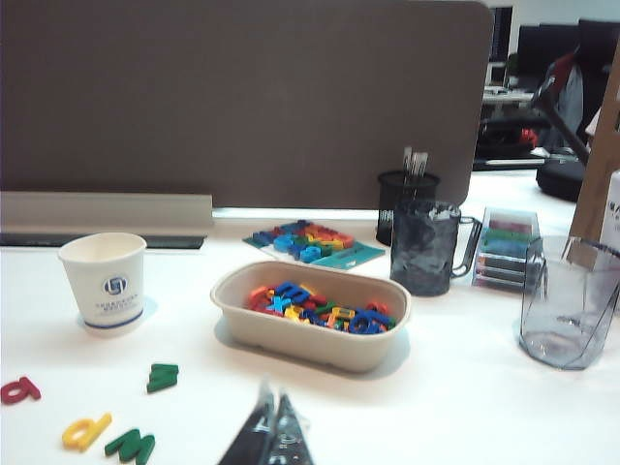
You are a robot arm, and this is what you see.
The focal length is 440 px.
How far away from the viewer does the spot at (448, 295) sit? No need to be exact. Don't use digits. Five hundred fifteen millimetres.
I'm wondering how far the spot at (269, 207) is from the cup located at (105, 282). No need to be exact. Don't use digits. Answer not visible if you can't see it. Three hundred sixty-nine millimetres.
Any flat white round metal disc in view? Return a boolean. False
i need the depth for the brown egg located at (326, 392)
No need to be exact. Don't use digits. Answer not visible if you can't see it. not visible
